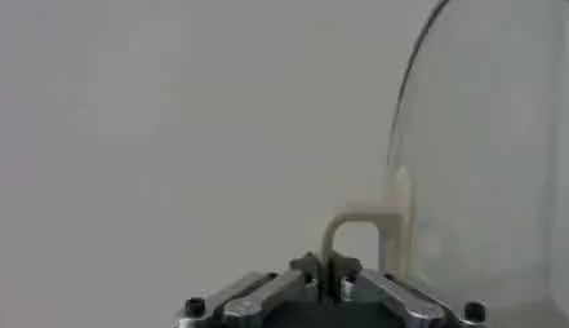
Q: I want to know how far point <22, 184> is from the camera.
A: 54.5 centimeters
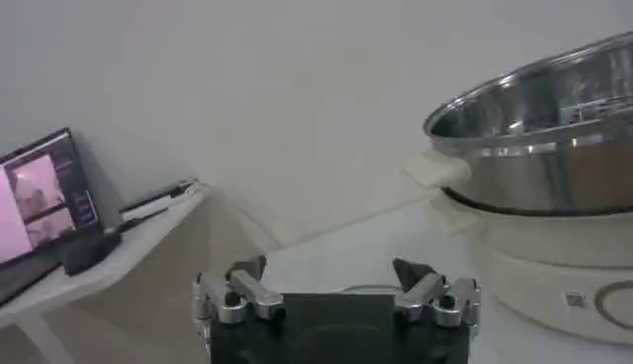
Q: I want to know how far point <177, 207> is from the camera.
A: 65.4 centimeters
